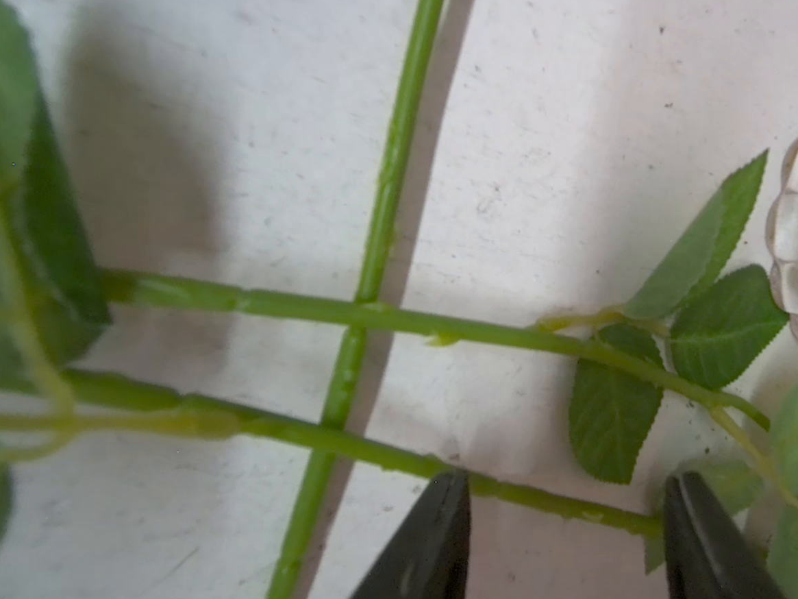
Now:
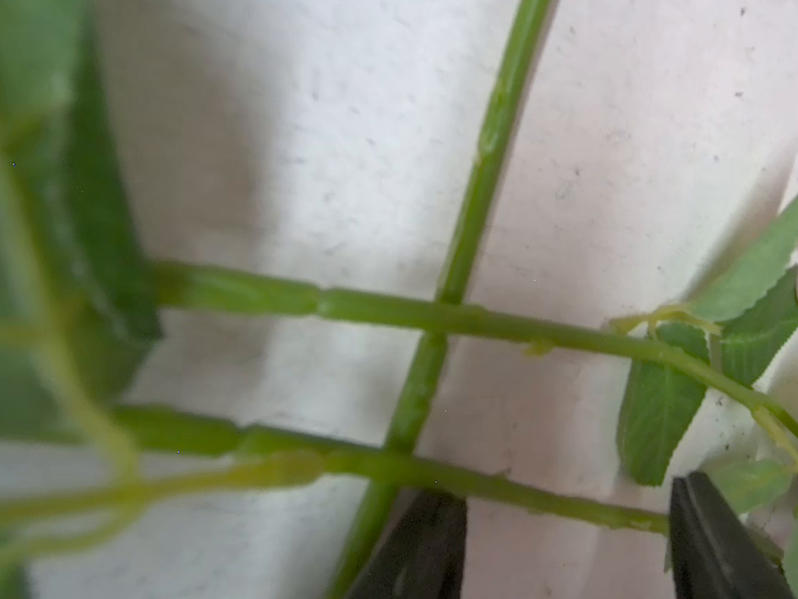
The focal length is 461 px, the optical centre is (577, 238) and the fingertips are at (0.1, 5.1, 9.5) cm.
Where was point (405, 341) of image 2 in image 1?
[335, 335]
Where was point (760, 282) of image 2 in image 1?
[683, 279]
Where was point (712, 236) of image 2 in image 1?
[655, 240]
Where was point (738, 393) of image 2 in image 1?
[692, 392]
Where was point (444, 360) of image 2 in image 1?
[376, 352]
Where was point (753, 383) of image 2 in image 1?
[725, 385]
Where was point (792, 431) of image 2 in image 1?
[763, 432]
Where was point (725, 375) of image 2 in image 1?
[676, 374]
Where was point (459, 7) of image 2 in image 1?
[368, 63]
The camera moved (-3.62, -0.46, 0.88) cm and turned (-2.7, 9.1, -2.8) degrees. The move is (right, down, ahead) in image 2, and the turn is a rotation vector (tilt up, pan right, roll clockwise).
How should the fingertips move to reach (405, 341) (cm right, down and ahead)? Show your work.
Match in image 1: (335, 335)
Lens distortion: small
Without the rotation = (335, 335) rotated by (2.7, -9.1, 2.8) degrees = (230, 307)
Shift in x = 230 - 405 = -175 px
Pixels from centre = 230 - 577 = -347 px
Depth = (focal length × move right - pixels from centre × move ahead) / shift = (461 × (-3.62) - (-347) × 0.88) / (-175) = (-1668.82 - (-305.36)) / (-175) = -1363.46 / (-175) = 7.8 cm
Right of the camera = (x - centre x) × depth / focal length = (405 - 577) × 7.8 / 461 = -2.9 cm
Down from the camera = (y - centre y) × depth / focal length = (341 - 238) × 7.8 / 461 = 1.7 cm
Offset = (right, down, depth) - fingertips = (-2.9, 1.7, 7.8) - (0.1, 5.1, 9.5) = (-3.0, -3.4, -1.7) cm
Between the fingers? no
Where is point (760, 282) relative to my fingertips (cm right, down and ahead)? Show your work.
Match in image 1: (683, 279)
Lens distortion: small
Without the rotation = (683, 279) rotated by (2.7, -9.1, 2.8) degrees = (606, 260)
Shift in x = 606 - 760 = -154 px
Pixels from centre = 606 - 577 = 29 px
Depth = (focal length × move right - pixels from centre × move ahead) / shift = (461 × (-3.62) - 29 × 0.88) / (-154) = (-1668.82 - 25.52) / (-154) = -1694.34 / (-154) = 11.0 cm
Right of the camera = (x - centre x) × depth / focal length = (760 - 577) × 11.0 / 461 = 4.4 cm
Down from the camera = (y - centre y) × depth / focal length = (282 - 238) × 11.0 / 461 = 1.0 cm
Offset = (right, down, depth) - fingertips = (4.4, 1.0, 11.0) - (0.1, 5.1, 9.5) = (4.3, -4.1, 1.5) cm
Between the fingers? no
